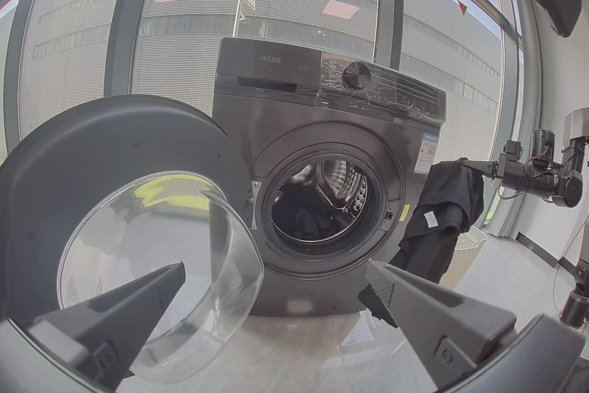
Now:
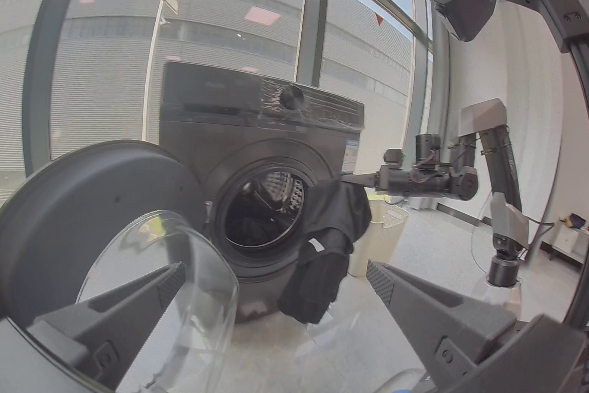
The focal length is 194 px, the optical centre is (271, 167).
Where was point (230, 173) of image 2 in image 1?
[283, 154]
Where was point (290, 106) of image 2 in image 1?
[355, 85]
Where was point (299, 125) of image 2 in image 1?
[365, 108]
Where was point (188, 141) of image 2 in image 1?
[241, 116]
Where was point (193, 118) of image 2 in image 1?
[247, 93]
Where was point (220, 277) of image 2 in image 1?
[245, 259]
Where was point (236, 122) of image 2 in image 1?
[292, 99]
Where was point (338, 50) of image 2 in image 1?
[420, 40]
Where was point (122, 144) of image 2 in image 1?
[154, 99]
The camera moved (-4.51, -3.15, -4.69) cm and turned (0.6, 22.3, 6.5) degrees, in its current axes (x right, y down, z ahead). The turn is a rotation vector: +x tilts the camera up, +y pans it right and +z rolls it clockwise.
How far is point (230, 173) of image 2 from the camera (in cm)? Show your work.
In image 1: (283, 154)
Lens distortion: small
With the camera's turn undone = (283, 154) rotated by (-0.6, -22.3, -6.5) degrees = (204, 159)
Disparity in x = 204 - 230 = -26 px
Pixels from centre = 204 - 271 = -67 px
Depth = (focal length * move right - pixels from centre * move ahead) / disparity = (194 * (-4.51) - (-67) * (-4.69)) / (-26) = (-874.94 - 314.23) / (-26) = -1189.17 / (-26) = 45.7 cm
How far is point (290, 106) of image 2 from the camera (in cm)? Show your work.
In image 1: (355, 85)
Lens distortion: too large to triangulate
Estimated depth ~ 45.3 cm
